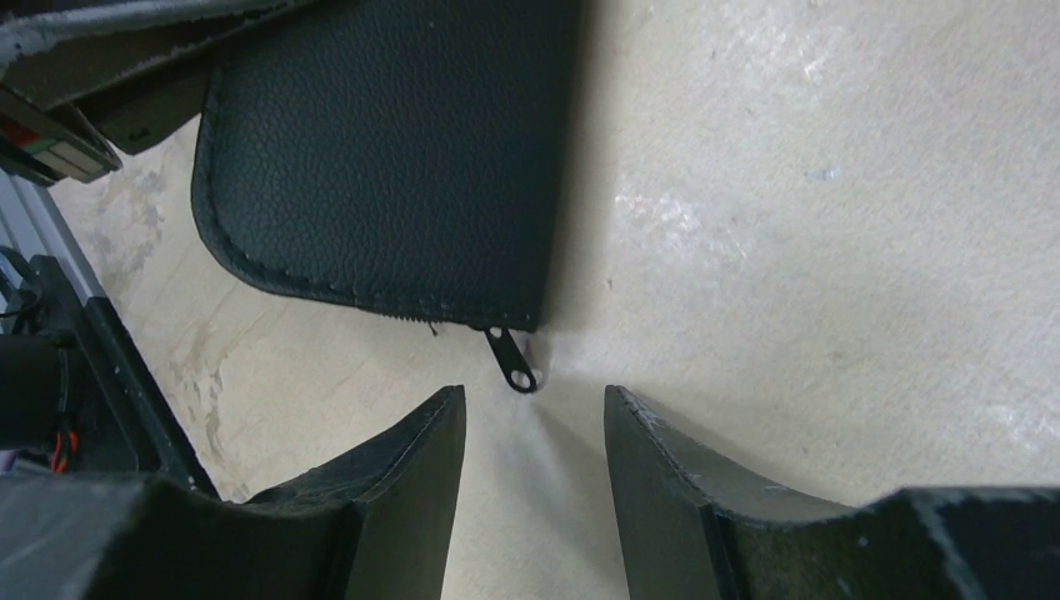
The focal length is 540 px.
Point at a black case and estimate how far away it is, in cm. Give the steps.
Position in the image: (388, 109)
Edge pixels: (201, 124), (562, 169)
Size in pixels = sqrt((562 - 201)^2 + (169 - 124)^2) = 364 px
Actual size ≈ 9.1 cm
Distance = focal length * actual size / size in pixels = 540 * 9.1 / 364 = 13.5 cm
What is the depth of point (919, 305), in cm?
11.9
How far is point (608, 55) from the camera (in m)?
0.164
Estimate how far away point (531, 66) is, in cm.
15.1
